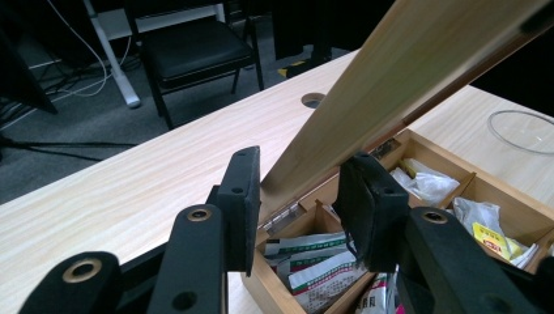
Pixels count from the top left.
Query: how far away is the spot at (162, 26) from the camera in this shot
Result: The camera is 163.7 cm from the spot at (162, 26).
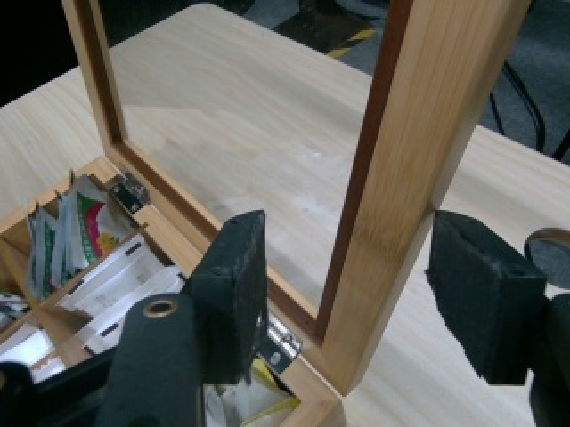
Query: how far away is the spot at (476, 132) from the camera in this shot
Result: The camera is 33.8 cm from the spot at (476, 132).
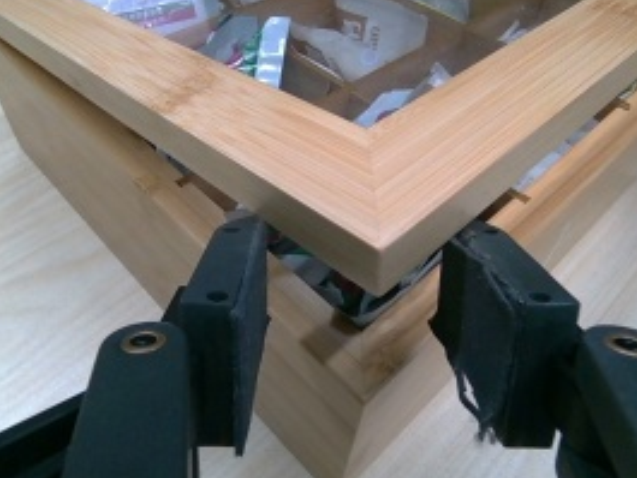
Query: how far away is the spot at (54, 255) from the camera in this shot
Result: The camera is 22.1 cm from the spot at (54, 255).
